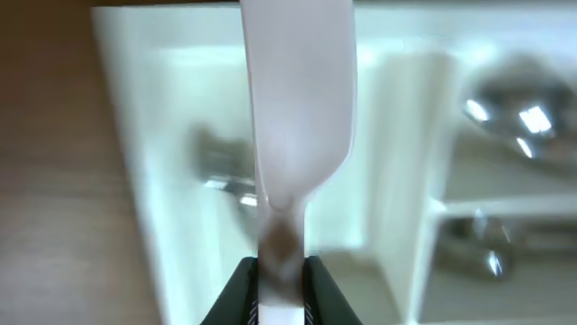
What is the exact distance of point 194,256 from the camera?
0.773ft

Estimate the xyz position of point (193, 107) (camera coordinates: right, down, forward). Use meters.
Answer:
(-0.064, -0.037, 0.221)

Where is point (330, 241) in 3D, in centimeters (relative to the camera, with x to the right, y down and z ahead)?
(3.4, 6.4, 26.7)

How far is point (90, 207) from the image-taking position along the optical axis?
0.805ft

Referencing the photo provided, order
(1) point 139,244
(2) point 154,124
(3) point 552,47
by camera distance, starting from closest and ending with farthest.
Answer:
(2) point 154,124
(3) point 552,47
(1) point 139,244

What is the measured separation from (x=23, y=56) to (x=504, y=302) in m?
0.388

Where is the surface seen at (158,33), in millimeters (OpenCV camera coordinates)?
(-64, -63, 160)

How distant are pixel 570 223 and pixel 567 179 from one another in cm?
6.1

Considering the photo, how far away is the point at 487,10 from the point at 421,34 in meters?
0.035

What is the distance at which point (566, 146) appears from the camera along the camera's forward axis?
229 millimetres

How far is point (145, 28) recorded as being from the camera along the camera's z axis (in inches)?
6.25

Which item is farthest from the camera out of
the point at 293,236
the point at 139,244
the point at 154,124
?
the point at 139,244

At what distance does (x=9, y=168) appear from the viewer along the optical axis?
23.1 centimetres

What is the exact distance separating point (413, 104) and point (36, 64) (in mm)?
241

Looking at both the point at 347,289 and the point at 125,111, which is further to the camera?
the point at 347,289

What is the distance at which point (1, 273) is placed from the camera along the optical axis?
0.863 feet

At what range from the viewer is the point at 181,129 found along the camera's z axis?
0.715 ft

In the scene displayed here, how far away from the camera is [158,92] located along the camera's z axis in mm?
174

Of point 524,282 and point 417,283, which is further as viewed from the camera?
point 524,282

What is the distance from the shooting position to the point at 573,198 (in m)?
0.261

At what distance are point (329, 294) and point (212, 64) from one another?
0.582 ft

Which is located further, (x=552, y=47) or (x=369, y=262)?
(x=369, y=262)

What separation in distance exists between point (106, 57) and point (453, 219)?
0.277 meters
